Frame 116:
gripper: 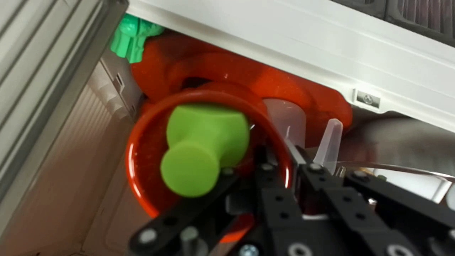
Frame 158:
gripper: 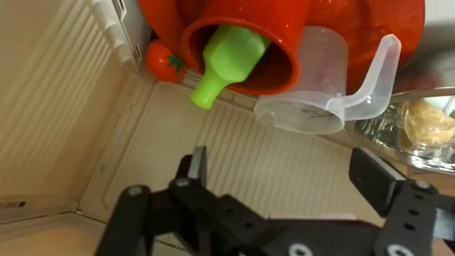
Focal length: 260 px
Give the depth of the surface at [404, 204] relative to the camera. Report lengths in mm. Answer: 96 mm
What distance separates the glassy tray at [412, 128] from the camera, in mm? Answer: 234 mm
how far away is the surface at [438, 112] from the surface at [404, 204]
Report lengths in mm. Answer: 149 mm
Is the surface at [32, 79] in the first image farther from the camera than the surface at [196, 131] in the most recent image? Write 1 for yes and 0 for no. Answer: 0
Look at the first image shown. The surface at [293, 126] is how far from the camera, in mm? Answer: 291 mm
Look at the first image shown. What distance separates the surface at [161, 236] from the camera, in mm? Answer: 83 mm
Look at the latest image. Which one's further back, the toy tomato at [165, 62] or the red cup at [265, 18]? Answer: the toy tomato
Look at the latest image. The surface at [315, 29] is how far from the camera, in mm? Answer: 239 mm
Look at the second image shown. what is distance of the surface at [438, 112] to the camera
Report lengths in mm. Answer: 201 mm
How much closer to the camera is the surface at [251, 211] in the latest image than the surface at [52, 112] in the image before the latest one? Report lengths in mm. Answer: 55 mm
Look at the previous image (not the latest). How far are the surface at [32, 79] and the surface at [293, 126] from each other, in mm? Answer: 235 mm
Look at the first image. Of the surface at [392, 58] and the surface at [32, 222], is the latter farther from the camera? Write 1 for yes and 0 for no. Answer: 1
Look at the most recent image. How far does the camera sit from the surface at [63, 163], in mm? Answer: 278 mm
